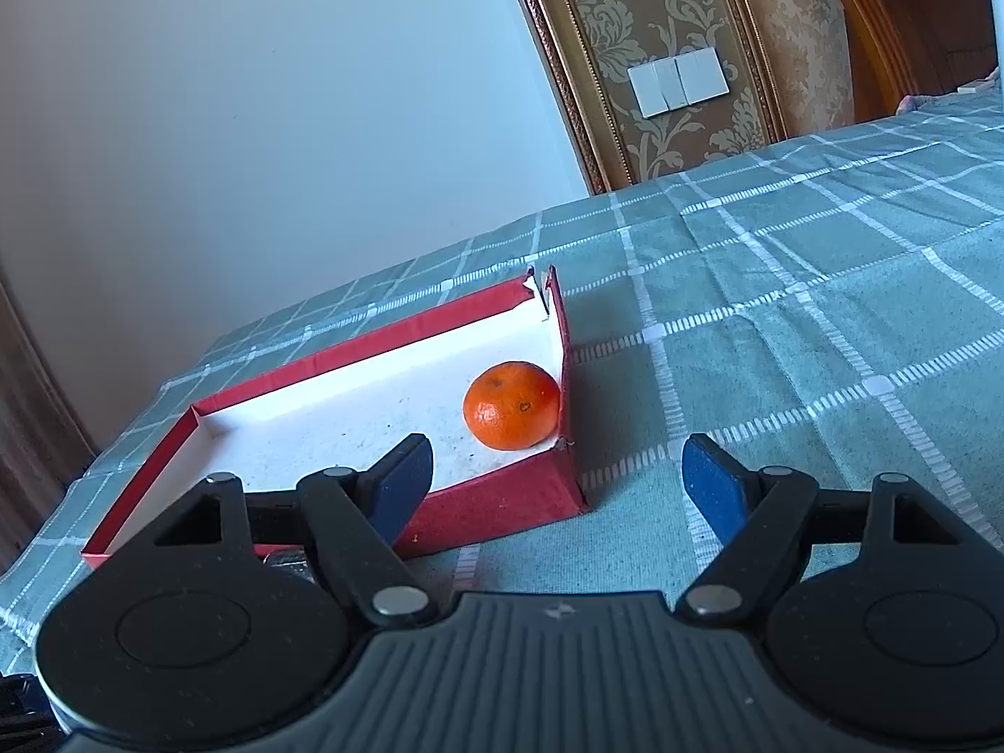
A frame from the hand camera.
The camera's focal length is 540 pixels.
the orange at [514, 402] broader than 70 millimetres No
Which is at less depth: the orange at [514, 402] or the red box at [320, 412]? The orange
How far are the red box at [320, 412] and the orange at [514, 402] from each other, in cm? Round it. 19 centimetres
